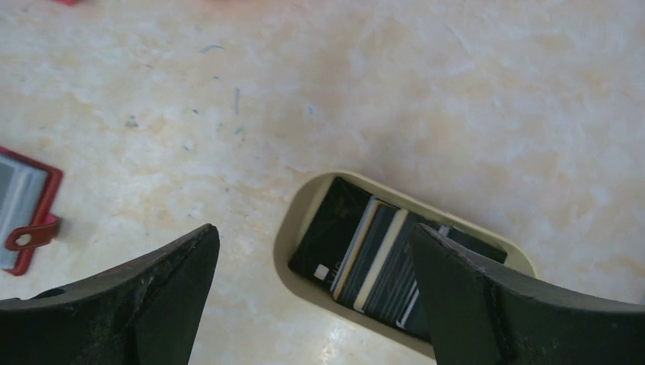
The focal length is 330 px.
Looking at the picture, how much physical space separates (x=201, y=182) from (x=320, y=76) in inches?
5.55

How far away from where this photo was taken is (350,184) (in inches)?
10.47

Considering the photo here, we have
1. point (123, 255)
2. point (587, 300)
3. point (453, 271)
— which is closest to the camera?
point (587, 300)

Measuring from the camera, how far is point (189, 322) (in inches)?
4.52

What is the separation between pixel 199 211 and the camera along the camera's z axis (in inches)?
11.49

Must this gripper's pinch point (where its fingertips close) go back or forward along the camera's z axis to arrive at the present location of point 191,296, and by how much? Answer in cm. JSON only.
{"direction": "back", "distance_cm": 3.4}

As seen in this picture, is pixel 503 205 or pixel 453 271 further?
pixel 503 205

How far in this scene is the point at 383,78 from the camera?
11.16 inches

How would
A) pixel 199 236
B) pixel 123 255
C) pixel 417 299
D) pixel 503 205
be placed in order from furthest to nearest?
1. pixel 123 255
2. pixel 503 205
3. pixel 417 299
4. pixel 199 236

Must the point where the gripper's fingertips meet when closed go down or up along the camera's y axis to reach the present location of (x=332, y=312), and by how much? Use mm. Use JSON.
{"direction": "down", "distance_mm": 71}

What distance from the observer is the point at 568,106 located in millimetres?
272

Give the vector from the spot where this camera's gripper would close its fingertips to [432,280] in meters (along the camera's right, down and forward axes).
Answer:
(0.044, 0.014, -0.029)

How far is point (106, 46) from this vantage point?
0.995 ft

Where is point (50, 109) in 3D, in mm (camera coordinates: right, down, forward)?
(-256, -71, 306)

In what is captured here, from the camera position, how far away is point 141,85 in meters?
0.299

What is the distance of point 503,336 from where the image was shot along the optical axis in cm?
7.4

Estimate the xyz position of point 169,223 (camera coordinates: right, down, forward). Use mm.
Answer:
(-137, 34, 294)

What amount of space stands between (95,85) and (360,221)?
0.273 meters

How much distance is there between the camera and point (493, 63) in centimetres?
27.7

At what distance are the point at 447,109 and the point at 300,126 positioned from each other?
0.416 feet

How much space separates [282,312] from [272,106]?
18.0 cm

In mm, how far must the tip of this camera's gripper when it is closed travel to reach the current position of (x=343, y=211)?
118

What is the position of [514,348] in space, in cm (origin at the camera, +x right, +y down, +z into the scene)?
(4.1, 3.5, 7.0)

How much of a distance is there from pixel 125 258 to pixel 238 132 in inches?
6.09

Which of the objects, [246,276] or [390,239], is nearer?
[390,239]

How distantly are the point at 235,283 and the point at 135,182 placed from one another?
0.424 feet
